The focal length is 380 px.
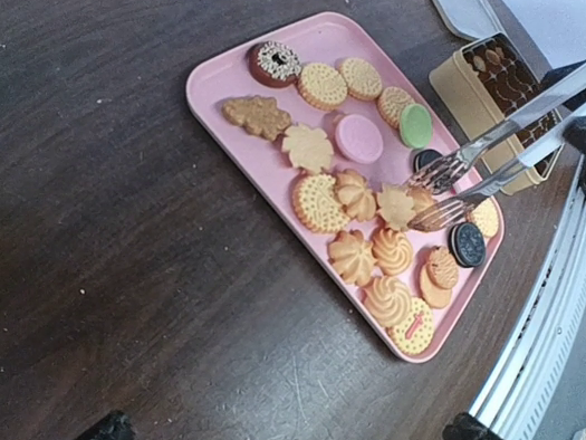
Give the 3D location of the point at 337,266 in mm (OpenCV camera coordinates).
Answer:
(34, 35, 280)

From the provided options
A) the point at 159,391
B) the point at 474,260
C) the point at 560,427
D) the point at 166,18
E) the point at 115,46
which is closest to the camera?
the point at 159,391

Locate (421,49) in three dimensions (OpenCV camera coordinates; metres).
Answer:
(0.162, -0.218, 0.428)

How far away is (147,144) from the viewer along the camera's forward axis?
0.255 m

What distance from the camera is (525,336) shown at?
1.207 feet

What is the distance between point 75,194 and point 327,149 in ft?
0.631

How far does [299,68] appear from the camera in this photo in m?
0.308

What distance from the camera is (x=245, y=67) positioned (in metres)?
0.303

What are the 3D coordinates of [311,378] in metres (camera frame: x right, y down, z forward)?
(0.014, 0.114, 0.256)

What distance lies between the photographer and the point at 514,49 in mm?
444

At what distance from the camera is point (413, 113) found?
1.140 feet

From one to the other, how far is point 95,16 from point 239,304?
0.893 ft

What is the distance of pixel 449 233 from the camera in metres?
0.346

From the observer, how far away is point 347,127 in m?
0.304

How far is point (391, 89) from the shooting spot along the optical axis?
0.357 m

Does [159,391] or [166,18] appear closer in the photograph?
[159,391]

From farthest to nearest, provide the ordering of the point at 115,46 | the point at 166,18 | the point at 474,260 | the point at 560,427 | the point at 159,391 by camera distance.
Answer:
the point at 560,427 → the point at 474,260 → the point at 166,18 → the point at 115,46 → the point at 159,391

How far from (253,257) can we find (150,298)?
0.257 ft

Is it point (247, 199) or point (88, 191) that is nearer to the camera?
point (88, 191)

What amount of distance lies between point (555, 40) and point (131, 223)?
895 millimetres

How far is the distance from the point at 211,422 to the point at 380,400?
136mm

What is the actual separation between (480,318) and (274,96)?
29.0 centimetres
